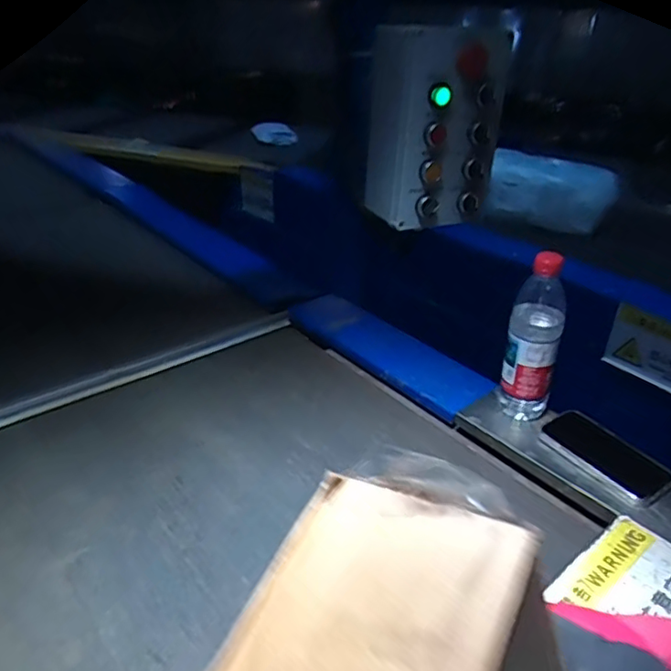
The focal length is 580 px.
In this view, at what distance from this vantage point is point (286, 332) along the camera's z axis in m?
1.058

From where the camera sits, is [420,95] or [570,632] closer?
[570,632]

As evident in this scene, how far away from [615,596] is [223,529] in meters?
0.404

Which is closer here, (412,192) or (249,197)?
(412,192)

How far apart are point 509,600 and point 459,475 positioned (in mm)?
554

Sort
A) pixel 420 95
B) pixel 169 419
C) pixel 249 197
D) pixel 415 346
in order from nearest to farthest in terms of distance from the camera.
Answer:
1. pixel 420 95
2. pixel 169 419
3. pixel 415 346
4. pixel 249 197

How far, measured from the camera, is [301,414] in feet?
2.732

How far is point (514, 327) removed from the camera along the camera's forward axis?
746mm

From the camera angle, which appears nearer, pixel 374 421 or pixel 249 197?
pixel 374 421

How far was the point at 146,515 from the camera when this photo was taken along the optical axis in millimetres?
667

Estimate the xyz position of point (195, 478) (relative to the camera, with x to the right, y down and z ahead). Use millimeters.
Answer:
(-173, 176, 719)

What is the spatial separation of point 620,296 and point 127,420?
88.7cm

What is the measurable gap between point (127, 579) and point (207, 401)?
29.6 centimetres

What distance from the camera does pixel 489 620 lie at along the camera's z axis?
175mm

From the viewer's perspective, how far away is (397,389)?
2.893ft

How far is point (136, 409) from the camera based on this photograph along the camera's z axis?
0.824m

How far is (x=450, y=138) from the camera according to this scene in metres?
0.759

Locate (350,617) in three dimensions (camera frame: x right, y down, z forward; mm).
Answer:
(5, 92, 190)

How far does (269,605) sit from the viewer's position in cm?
20.4

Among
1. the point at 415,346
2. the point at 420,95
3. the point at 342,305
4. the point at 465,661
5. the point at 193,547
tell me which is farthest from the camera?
the point at 342,305

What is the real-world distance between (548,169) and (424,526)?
141.6cm

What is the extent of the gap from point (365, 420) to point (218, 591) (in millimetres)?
317

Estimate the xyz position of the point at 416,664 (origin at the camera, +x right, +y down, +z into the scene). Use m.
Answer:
(0.024, 0.097, 0.172)
